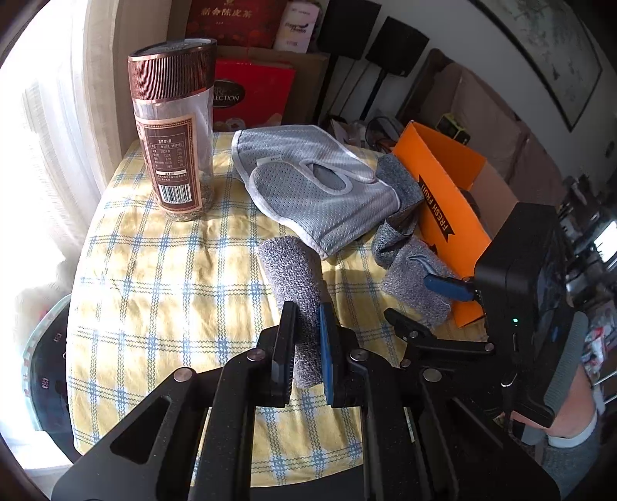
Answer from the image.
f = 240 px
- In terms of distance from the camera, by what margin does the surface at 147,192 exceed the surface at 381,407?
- 6.4 inches.
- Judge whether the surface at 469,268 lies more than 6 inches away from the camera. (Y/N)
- Y.
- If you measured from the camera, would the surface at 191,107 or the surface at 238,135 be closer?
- The surface at 191,107.
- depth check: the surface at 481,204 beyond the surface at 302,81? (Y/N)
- N.
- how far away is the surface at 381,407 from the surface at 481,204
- 20.3 inches.
